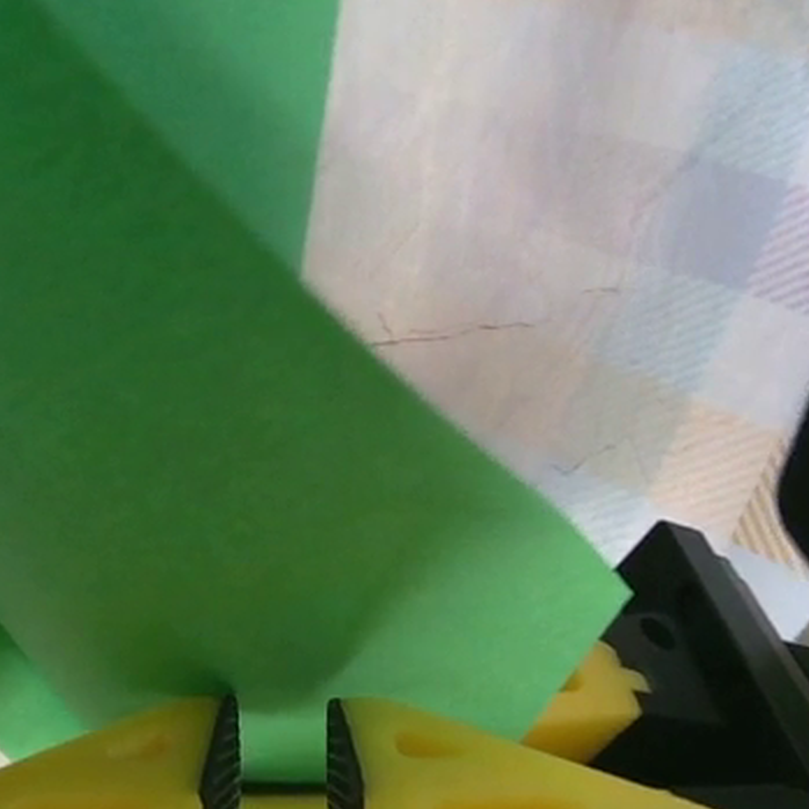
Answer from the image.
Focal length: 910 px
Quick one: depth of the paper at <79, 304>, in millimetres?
67
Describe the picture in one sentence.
A yellow gripper with black ribbed tips is at a green, paper-like sheet above a pale checked surface, with black and yellow mechanical parts at the right.
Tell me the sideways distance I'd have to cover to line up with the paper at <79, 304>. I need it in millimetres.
left by 15
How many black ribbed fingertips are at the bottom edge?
There are two black ribbed fingertips.
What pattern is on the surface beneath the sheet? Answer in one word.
Checked
